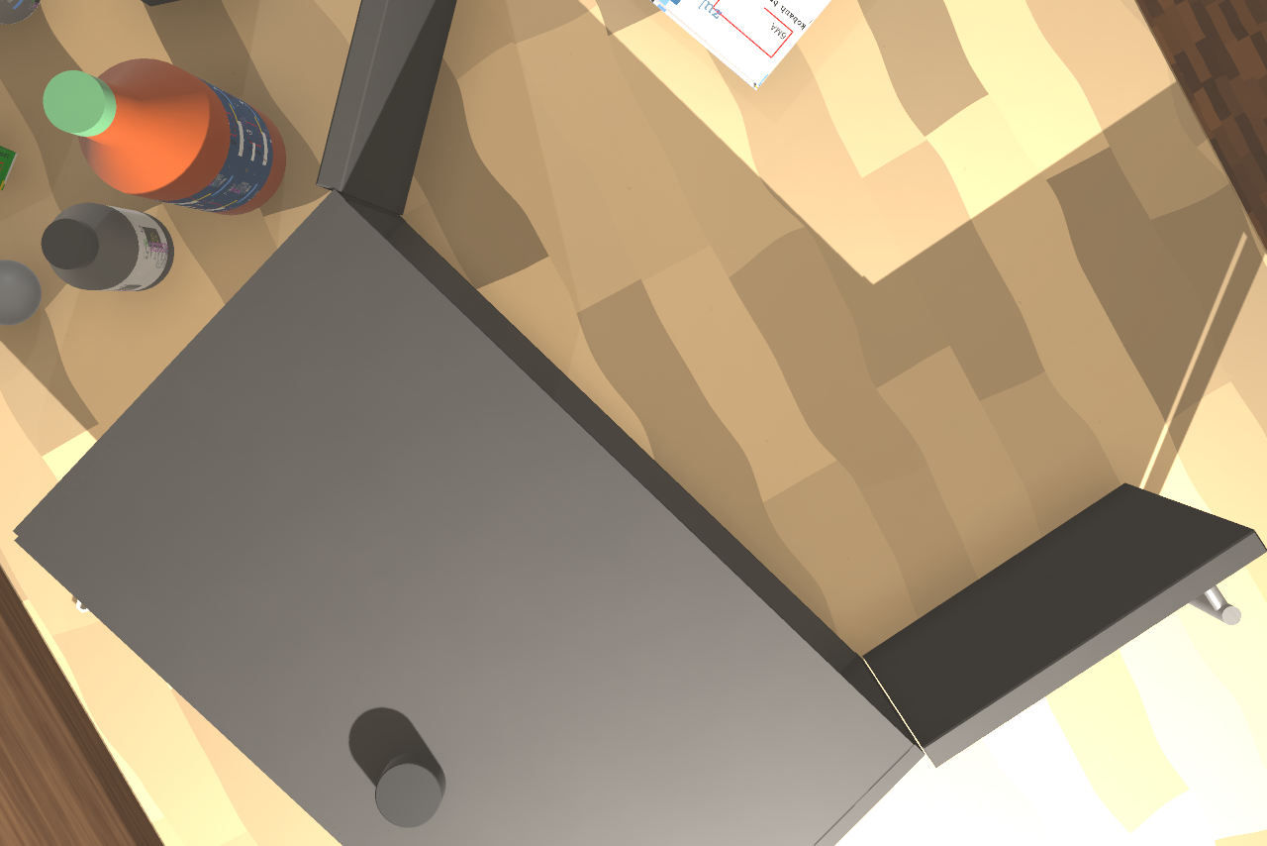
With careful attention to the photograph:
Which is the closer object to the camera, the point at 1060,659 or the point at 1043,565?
the point at 1060,659

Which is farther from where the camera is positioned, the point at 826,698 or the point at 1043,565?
the point at 1043,565

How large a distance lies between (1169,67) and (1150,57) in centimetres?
1.4

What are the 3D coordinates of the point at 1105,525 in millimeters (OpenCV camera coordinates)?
(302, 66, 1032)

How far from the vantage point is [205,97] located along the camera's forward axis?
89.1 cm

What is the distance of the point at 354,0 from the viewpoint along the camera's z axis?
1.071m

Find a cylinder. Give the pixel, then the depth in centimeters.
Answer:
[410,790], 85.2 centimeters

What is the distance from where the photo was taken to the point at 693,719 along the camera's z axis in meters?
0.871

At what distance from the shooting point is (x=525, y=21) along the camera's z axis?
3.518 ft

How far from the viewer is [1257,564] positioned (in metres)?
1.099

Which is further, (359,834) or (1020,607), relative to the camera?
(1020,607)

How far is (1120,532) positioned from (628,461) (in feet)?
1.051

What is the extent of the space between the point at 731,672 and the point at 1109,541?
0.281 meters

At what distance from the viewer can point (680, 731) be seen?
34.31 inches

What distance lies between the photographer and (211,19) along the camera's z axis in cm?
107.2

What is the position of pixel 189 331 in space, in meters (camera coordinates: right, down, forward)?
(-0.300, -0.062, 1.087)

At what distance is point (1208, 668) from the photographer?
1104mm

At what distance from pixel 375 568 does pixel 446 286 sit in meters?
0.272
